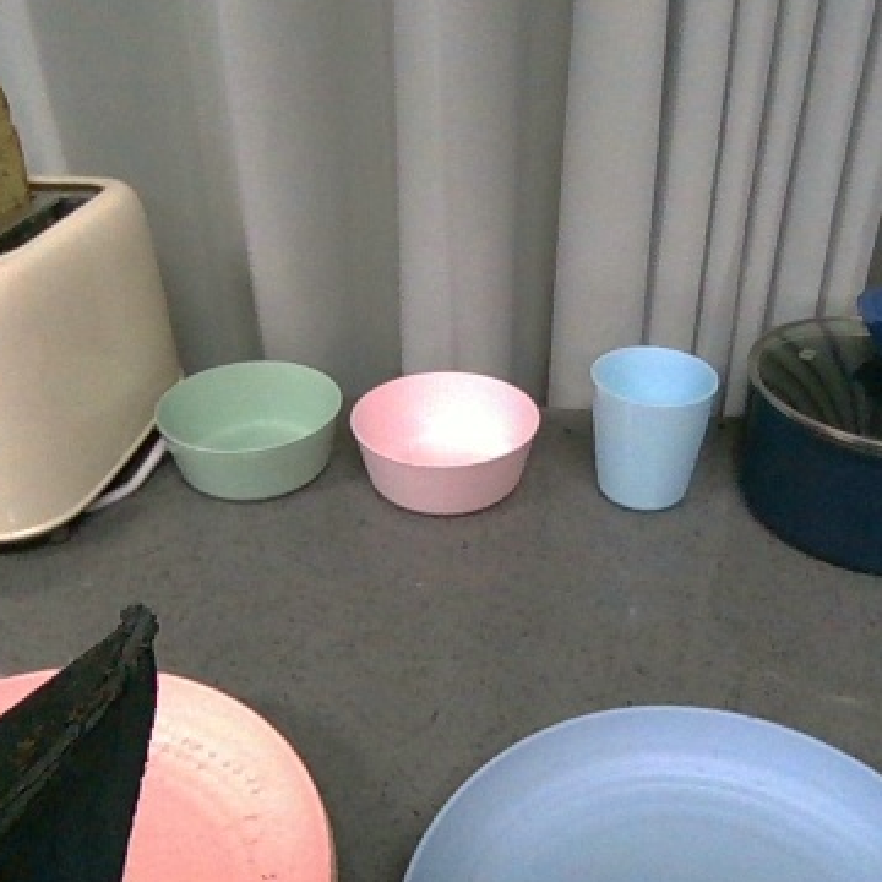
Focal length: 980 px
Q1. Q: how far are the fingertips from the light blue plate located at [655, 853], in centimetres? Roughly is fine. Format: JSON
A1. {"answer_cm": 33}

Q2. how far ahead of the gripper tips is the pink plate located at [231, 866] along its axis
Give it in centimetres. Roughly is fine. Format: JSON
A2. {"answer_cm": 16}

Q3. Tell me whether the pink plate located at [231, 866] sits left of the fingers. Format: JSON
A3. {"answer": true}

